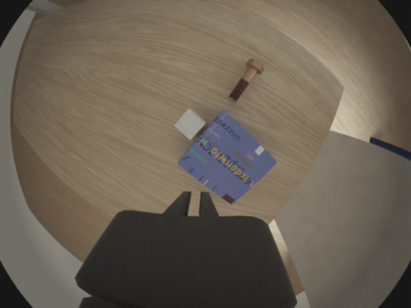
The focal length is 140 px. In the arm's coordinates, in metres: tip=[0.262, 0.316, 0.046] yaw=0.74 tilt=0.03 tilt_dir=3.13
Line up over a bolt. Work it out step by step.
Bolt: at (246, 78)
Spot straight below the gripper: (203, 155)
Offset right in the picture ≈ 0.063 m
Offset up in the picture ≈ 0.116 m
Picture right, in the arm's axes = (cos(yaw), sin(yaw)) = (cos(0.74), sin(0.74)) = (0.738, 0.674)
Picture up, in the arm's axes = (-sin(yaw), cos(yaw)) = (-0.674, 0.738)
Move = offset right · picture right + offset up · picture up = 0.063 · (0.738, 0.674) + 0.116 · (-0.674, 0.738) = (-0.032, 0.128) m
Goal = tip + move = (0.262, 0.316) + (-0.032, 0.128) = (0.230, 0.444) m
Length of the move = √((-0.032)² + 0.128²) = 0.132 m
Lined up already (within 0.02 m)? 0.132 ≥ 0.02, so no
